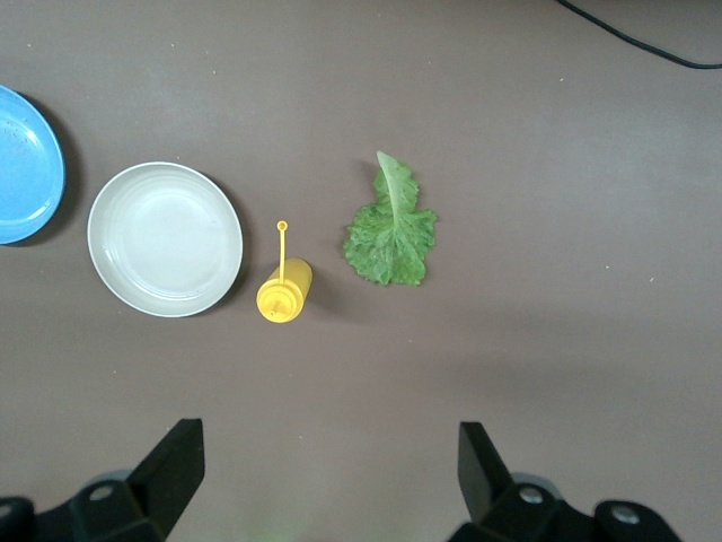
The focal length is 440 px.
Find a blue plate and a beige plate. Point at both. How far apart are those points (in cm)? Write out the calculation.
Blue plate: at (23, 164), depth ≈ 54.5 cm
Beige plate: at (165, 237), depth ≈ 57.3 cm
Gap across the image ≈ 19.1 cm
Depth gap = 57.3 - 54.5 = 2.8 cm
Total distance = √(gap across the image² + depth gap²) = √(19.1² + 2.8²) = 19.3 cm
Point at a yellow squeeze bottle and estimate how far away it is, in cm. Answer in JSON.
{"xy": [283, 298], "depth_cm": 43.7}
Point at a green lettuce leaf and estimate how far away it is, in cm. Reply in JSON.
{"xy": [392, 232], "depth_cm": 55.4}
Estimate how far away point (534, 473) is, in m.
0.64
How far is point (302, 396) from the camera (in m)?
0.62
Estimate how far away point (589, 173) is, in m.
0.56
